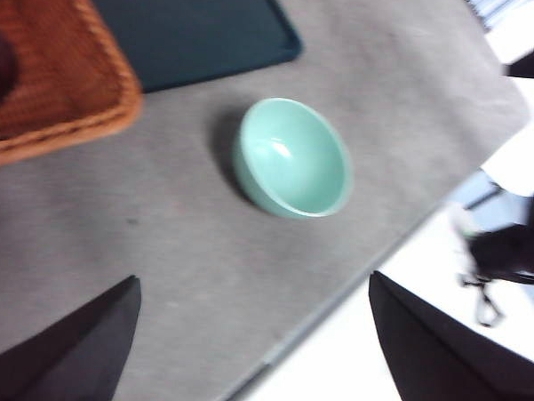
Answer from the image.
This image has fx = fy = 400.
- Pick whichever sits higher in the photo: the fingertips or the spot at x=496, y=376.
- In the photo, the fingertips appear higher than the spot at x=496, y=376.
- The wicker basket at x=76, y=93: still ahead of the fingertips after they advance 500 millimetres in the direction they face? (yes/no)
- No
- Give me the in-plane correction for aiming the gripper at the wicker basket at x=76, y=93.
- Roughly 144 millimetres left and 28 millimetres up.
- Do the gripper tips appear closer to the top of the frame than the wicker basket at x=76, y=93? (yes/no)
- No.
